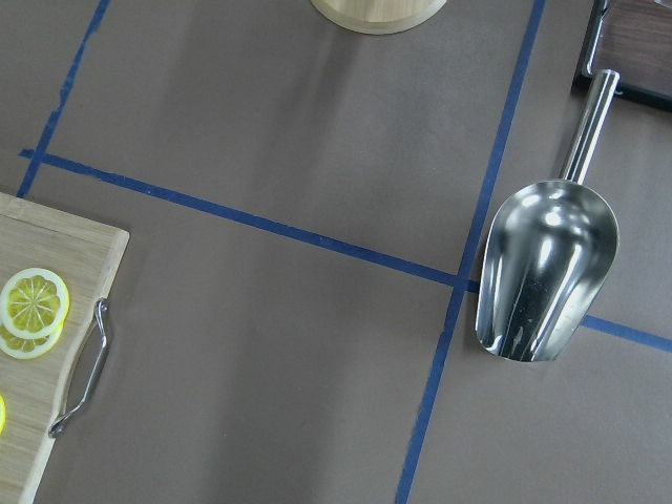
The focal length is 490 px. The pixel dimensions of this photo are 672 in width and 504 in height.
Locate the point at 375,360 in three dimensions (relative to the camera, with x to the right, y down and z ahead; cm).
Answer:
(3.2, 9.2, 40.5)

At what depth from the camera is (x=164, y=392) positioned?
0.407 metres

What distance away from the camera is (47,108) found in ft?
1.487

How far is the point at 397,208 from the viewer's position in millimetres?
425

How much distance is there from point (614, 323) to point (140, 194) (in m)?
0.424

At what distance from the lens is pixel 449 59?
17.57 inches

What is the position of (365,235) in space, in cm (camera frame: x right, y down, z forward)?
(2.5, -1.3, 42.2)

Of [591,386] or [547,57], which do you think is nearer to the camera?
[591,386]

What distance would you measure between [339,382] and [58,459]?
9.52 inches

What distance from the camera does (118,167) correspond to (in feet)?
1.447

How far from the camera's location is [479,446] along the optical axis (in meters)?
0.391

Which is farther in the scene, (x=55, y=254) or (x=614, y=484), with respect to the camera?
(x=55, y=254)

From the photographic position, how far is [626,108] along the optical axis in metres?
0.432

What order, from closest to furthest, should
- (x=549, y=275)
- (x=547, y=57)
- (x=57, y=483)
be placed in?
(x=549, y=275) → (x=57, y=483) → (x=547, y=57)

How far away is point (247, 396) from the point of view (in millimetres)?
404

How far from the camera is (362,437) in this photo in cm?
39.6

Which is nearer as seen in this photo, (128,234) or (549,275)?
(549,275)

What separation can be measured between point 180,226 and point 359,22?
249 millimetres

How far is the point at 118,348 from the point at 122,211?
0.120 metres

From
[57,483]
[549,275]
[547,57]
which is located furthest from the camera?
[547,57]

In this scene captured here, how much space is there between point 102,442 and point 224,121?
11.64 inches

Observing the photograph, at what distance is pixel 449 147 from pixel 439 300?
0.137 meters

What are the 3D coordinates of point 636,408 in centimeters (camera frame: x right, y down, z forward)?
(24.2, 12.8, 39.1)
